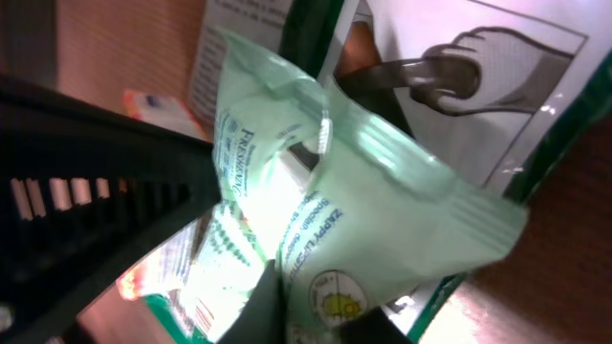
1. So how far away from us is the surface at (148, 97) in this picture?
13.2cm.
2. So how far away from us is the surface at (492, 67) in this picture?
6.9cm.
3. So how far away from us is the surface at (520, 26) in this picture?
6.5cm.
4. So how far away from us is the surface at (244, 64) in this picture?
9.4cm.
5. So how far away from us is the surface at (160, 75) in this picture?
16.9cm.
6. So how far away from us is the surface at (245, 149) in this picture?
8.7cm.
